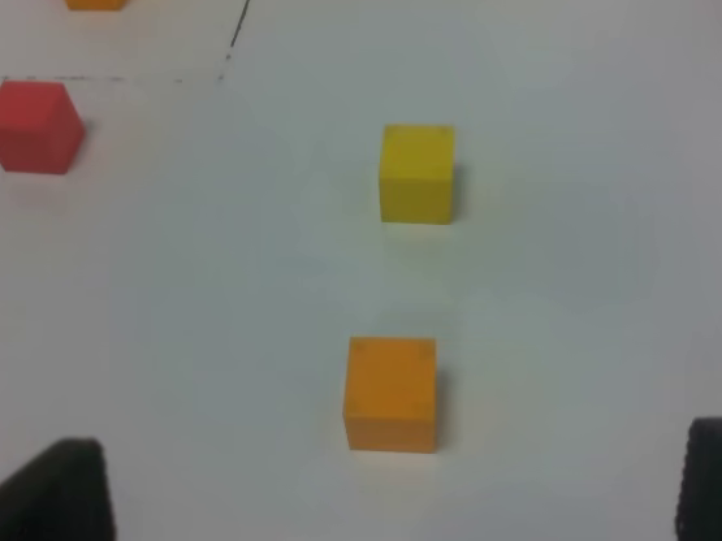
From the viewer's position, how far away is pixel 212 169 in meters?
0.489

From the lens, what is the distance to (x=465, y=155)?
0.482 m

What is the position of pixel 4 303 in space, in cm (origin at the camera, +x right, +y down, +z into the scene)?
(-19.8, 1.8, 43.8)

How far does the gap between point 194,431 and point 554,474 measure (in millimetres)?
171

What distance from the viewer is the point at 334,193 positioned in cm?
47.1

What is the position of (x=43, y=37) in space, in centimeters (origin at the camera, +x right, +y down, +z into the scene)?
(-23.4, -17.2, 58.2)

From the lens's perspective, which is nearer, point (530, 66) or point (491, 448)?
point (491, 448)

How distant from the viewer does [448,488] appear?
35.7cm

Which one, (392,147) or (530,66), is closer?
(392,147)

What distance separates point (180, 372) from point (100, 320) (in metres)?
0.059

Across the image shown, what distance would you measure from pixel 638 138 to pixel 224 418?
29.5 cm

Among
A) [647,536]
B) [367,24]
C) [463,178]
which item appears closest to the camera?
[647,536]

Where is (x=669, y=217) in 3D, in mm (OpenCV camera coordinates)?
(172, -29, 441)

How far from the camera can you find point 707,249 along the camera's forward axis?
42.7 centimetres

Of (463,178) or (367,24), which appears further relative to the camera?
(367,24)

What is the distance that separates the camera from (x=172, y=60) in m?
0.556

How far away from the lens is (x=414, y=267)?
0.433 metres

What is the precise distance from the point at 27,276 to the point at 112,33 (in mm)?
221

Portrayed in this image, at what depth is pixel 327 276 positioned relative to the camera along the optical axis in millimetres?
434

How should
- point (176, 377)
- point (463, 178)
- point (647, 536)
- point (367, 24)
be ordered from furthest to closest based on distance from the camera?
point (367, 24) > point (463, 178) > point (176, 377) > point (647, 536)

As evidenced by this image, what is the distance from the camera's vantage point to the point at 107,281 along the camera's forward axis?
0.442m

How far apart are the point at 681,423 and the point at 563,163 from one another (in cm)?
17.2

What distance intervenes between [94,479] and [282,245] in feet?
1.112
